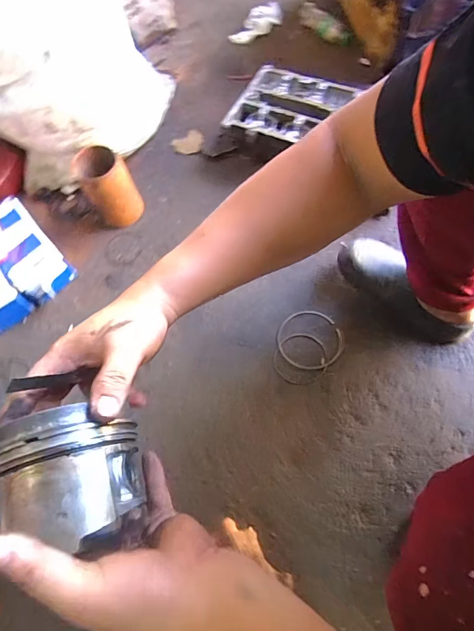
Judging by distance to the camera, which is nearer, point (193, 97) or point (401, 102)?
point (401, 102)

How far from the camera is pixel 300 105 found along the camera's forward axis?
88.7 centimetres

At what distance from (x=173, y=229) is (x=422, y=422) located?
657 millimetres

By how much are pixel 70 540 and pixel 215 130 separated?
99.4 centimetres

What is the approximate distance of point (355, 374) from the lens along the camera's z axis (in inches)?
28.86

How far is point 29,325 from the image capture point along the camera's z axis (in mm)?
859

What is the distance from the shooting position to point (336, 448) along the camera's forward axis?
0.685 meters

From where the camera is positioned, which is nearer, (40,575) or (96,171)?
(40,575)

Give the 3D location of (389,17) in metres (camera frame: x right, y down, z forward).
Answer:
(0.363, -0.709, 0.943)

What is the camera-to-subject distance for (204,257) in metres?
0.345

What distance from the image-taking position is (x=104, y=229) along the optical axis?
0.964 metres

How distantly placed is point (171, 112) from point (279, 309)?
69.2 cm

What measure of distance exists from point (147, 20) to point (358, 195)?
1.179 m

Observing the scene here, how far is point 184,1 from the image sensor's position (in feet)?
4.236

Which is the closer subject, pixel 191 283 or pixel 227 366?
pixel 191 283

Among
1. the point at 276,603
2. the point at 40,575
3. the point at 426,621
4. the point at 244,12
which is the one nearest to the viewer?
the point at 40,575

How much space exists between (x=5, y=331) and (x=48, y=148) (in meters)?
0.427

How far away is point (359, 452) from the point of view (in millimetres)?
679

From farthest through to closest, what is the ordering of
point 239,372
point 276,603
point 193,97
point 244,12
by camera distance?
point 244,12 > point 193,97 > point 239,372 > point 276,603

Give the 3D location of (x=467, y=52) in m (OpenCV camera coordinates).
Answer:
(0.138, -0.157, 0.237)

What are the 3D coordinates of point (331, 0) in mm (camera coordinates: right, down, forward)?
(292, -969, 1220)

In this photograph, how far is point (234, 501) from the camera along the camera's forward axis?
66.6 cm

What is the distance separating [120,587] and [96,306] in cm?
73.2
